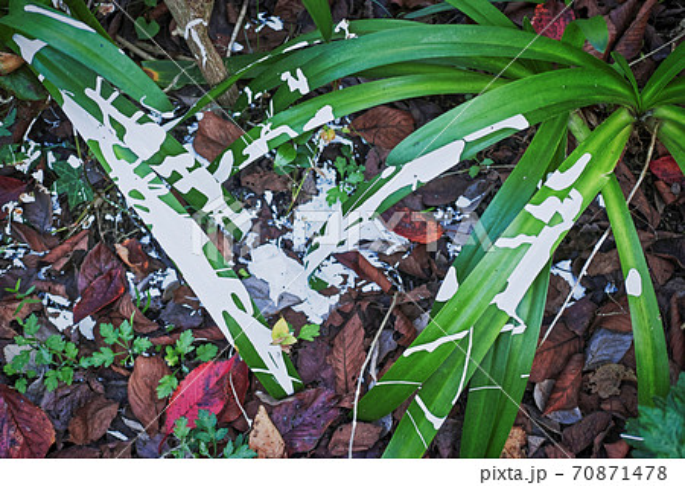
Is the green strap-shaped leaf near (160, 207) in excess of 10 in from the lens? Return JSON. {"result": true}
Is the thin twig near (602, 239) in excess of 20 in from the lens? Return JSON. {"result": true}
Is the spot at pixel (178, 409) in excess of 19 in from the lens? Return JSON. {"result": true}
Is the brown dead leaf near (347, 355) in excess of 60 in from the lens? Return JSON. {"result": false}
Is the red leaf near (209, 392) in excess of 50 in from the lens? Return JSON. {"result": false}
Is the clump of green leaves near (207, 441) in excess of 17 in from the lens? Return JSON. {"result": true}
